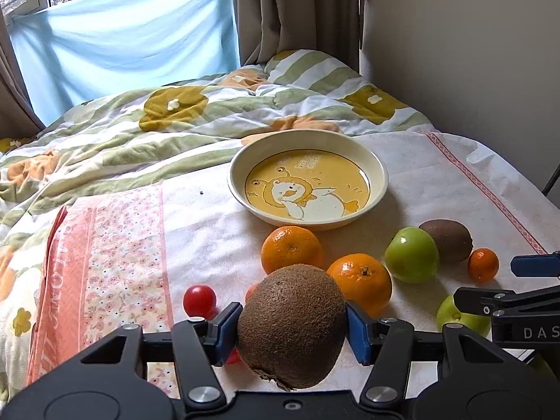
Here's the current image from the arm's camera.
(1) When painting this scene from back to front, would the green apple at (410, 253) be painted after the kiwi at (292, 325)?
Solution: No.
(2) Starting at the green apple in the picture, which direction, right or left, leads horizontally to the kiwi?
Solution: Left.
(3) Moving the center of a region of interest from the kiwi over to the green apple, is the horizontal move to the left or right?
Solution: Right.
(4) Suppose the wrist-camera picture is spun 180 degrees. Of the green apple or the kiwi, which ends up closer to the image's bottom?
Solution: The green apple.
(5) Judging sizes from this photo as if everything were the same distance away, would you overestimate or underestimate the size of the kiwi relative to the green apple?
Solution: Overestimate.
